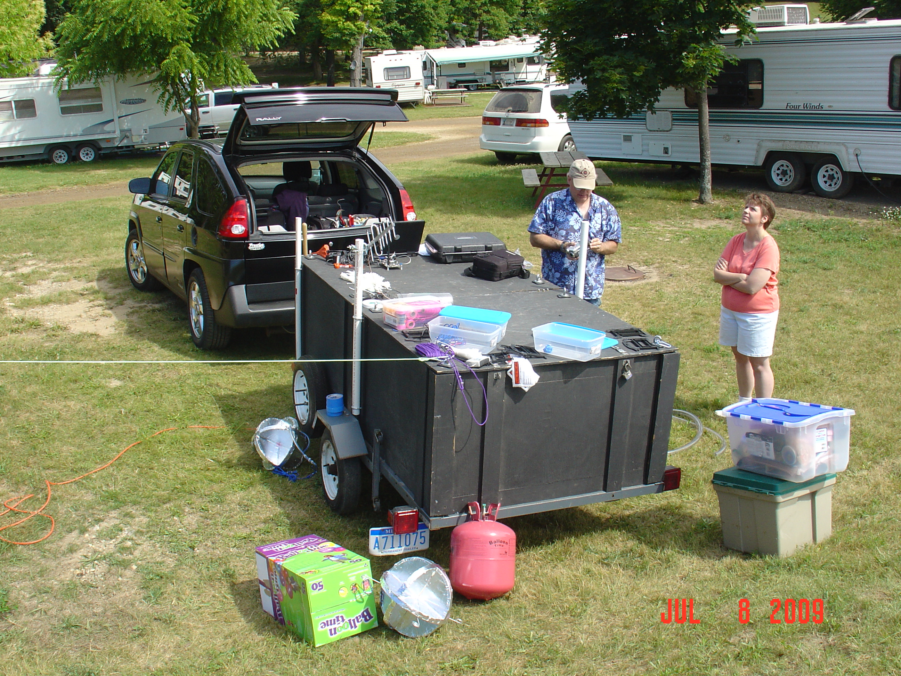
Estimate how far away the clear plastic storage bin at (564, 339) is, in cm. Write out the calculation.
Opposite edges: (532, 334), (601, 347)
True span ~ 32.9 cm
Span in the image = sqrt((601 - 532)**2 + (347 - 334)**2) = 70 px
Focal length ~ 800 px
Distance = focal length * true span / span in the image = 800 * 32.9 / 70 = 376.0 cm
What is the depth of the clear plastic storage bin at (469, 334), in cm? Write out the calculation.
Opposite edges: (428, 327), (501, 339)
True span ~ 35.6 cm
Span in the image = sqrt((501 - 428)**2 + (339 - 327)**2) = 74 px
Distance = focal length * true span / span in the image = 800 * 35.6 / 74 = 384.9 cm
